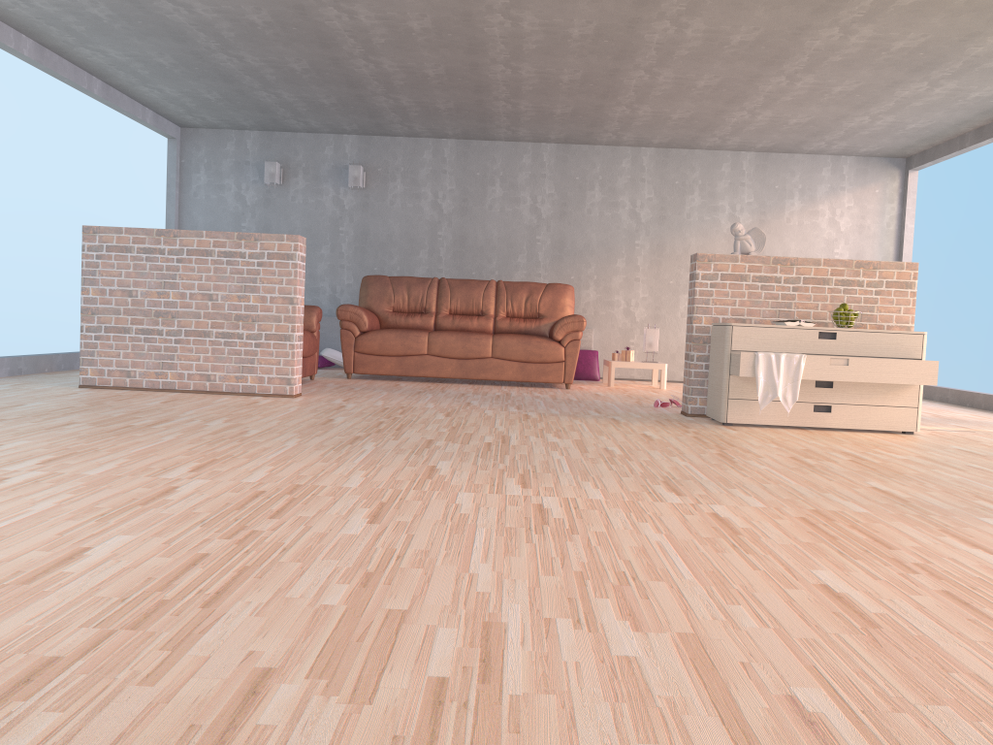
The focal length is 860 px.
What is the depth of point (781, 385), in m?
4.848
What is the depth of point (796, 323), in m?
5.225
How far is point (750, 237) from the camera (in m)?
5.526
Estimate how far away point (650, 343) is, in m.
8.228
